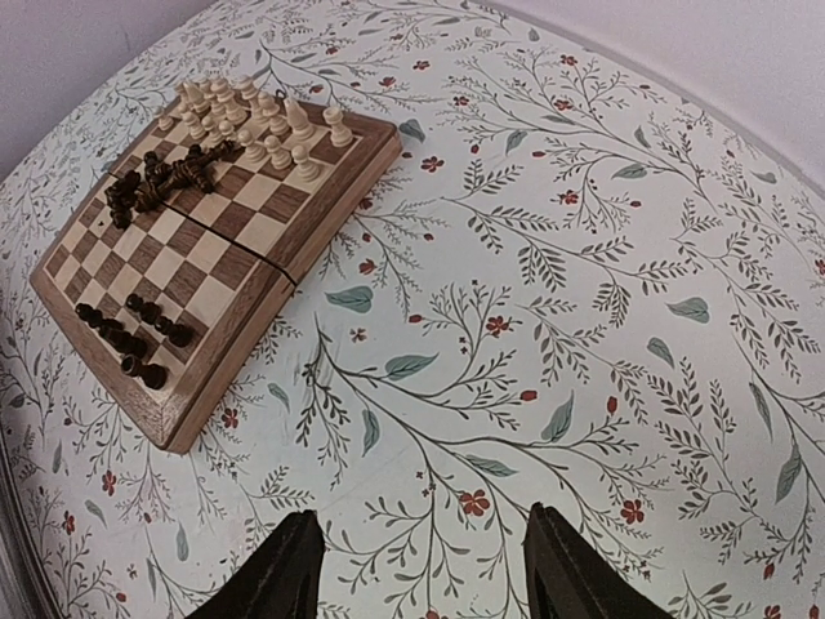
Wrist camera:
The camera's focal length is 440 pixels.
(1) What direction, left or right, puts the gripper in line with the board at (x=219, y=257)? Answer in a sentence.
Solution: Horizontally, the board at (x=219, y=257) is offset from the gripper to the left.
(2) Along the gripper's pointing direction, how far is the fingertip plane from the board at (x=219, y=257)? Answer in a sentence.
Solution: Along the tool axis, the board at (x=219, y=257) sits beyond the tool tip by 21.7 centimeters.
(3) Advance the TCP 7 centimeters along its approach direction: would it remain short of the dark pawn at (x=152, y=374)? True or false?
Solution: True
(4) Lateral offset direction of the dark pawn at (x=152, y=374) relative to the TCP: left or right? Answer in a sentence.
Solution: To bring the tool in line with the dark pawn at (x=152, y=374), nudge it left.
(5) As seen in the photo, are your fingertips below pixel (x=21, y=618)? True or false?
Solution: False.
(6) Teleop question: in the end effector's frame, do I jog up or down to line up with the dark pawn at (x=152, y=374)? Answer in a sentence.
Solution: In the end effector's frame, the vertical direction toward the dark pawn at (x=152, y=374) is down.
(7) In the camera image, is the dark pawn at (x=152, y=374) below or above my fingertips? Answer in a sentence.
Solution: The dark pawn at (x=152, y=374) appears above the fingertips in the camera image.
